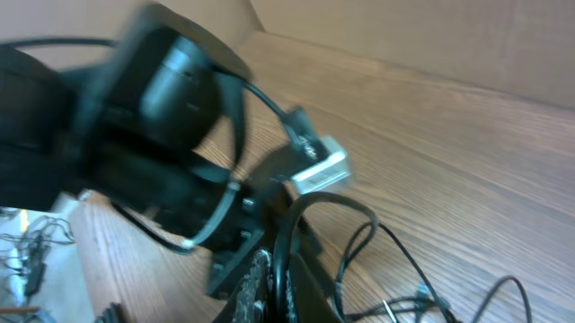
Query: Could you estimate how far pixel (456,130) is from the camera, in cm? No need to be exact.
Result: Estimated at 48cm.
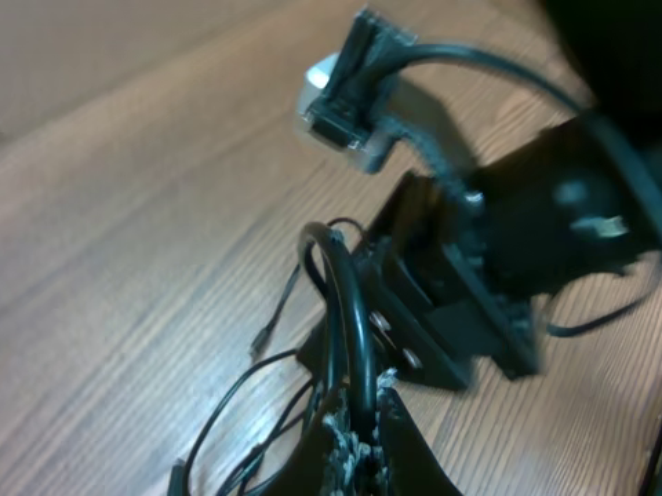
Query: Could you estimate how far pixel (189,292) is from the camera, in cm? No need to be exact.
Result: Estimated at 46cm.
